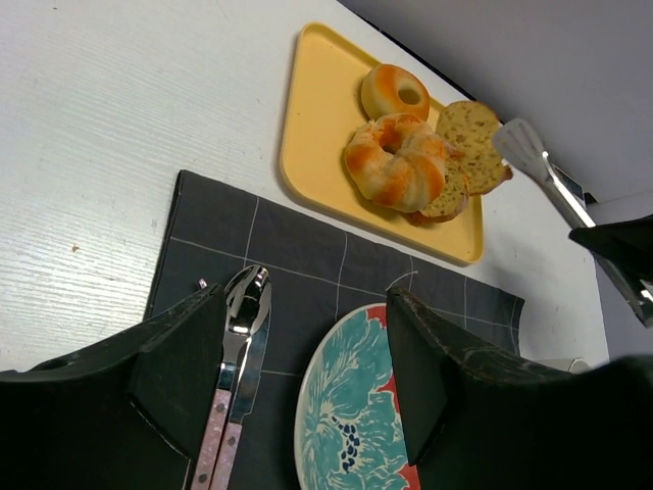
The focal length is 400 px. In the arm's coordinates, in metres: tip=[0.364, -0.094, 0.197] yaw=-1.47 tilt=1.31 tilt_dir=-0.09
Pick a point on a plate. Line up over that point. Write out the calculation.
Plate: at (350, 446)
Where the gripper would land: (162, 344)
Error right in the picture: about 0.164 m
Error up in the picture: about -0.073 m
Picture right, in the arm's axes = (cos(yaw), sin(yaw)) = (cos(-1.47), sin(-1.47)) = (0.101, -0.995)
Picture up, in the arm's axes = (-sin(yaw), cos(yaw)) = (0.995, 0.101)
Move = error right * picture right + error up * picture up = 0.164 * (0.101, -0.995) + (-0.073) * (0.995, 0.101) = (-0.056, -0.171) m
Target = tip + move = (0.364, -0.094) + (-0.056, -0.171) = (0.308, -0.265) m
Length of the move = sqrt((-0.056)^2 + (-0.171)^2) = 0.180 m
Already lined up (within 0.02 m)? 0.180 >= 0.02, so no
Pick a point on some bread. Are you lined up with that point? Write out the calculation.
Bread: at (467, 125)
Where the gripper would land: (162, 344)
Error right in the picture: about 0.285 m
Error up in the picture: about 0.268 m
Picture right, in the arm's axes = (cos(yaw), sin(yaw)) = (cos(-1.47), sin(-1.47)) = (0.101, -0.995)
Picture up, in the arm's axes = (-sin(yaw), cos(yaw)) = (0.995, 0.101)
Move = error right * picture right + error up * picture up = 0.285 * (0.101, -0.995) + 0.268 * (0.995, 0.101) = (0.295, -0.257) m
Target = tip + move = (0.364, -0.094) + (0.295, -0.257) = (0.659, -0.351) m
Length of the move = sqrt(0.295^2 + (-0.257)^2) = 0.391 m
Lined up (within 0.02 m)? 0.391 >= 0.02, so no
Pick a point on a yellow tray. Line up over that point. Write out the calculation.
Yellow tray: at (324, 112)
Where the gripper would land: (162, 344)
Error right in the picture: about 0.130 m
Error up in the picture: about 0.256 m
Picture right, in the arm's axes = (cos(yaw), sin(yaw)) = (cos(-1.47), sin(-1.47)) = (0.101, -0.995)
Picture up, in the arm's axes = (-sin(yaw), cos(yaw)) = (0.995, 0.101)
Move = error right * picture right + error up * picture up = 0.130 * (0.101, -0.995) + 0.256 * (0.995, 0.101) = (0.268, -0.103) m
Target = tip + move = (0.364, -0.094) + (0.268, -0.103) = (0.632, -0.197) m
Length of the move = sqrt(0.268^2 + (-0.103)^2) = 0.287 m
Already lined up (within 0.02 m)? 0.287 >= 0.02, so no
